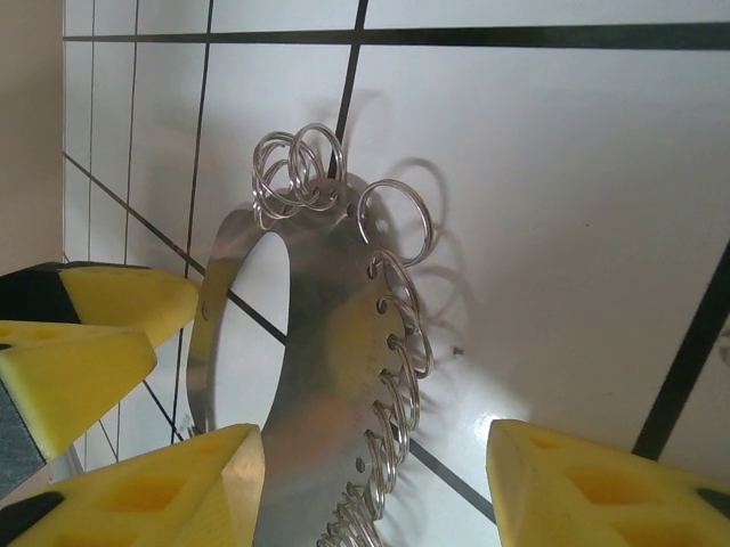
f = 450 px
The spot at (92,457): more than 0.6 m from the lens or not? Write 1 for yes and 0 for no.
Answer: 0
